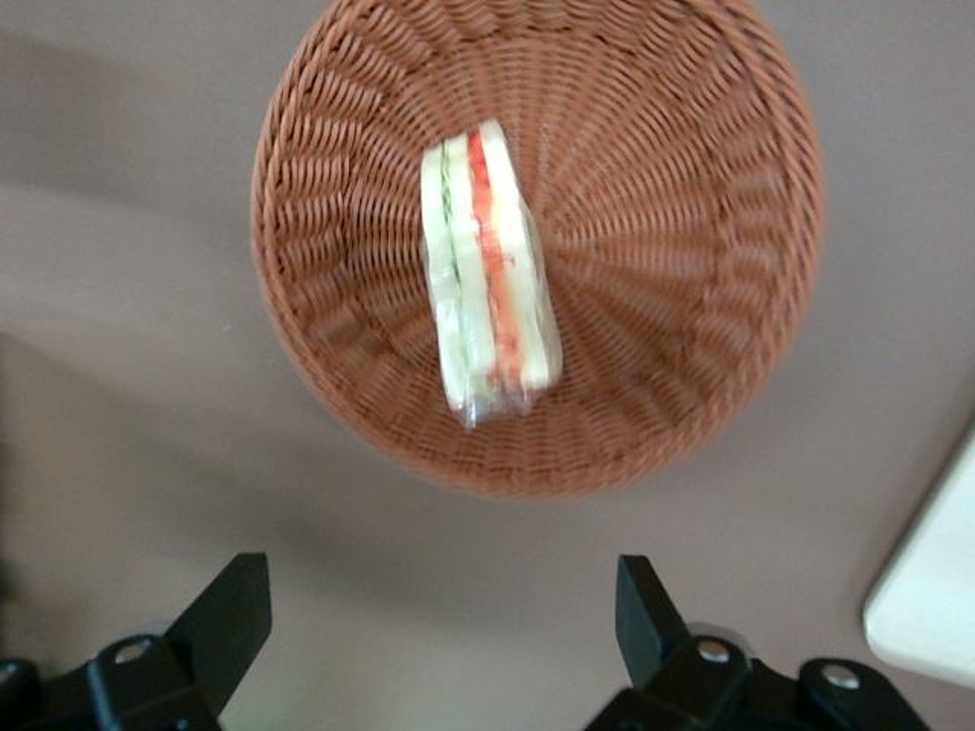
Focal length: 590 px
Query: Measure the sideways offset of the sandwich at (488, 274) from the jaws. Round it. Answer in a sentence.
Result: The horizontal offset in the image from the tool tip to the sandwich at (488, 274) is 1 centimetre right.
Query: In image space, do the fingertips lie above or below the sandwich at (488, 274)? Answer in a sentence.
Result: In the photo, the fingertips are below the sandwich at (488, 274).
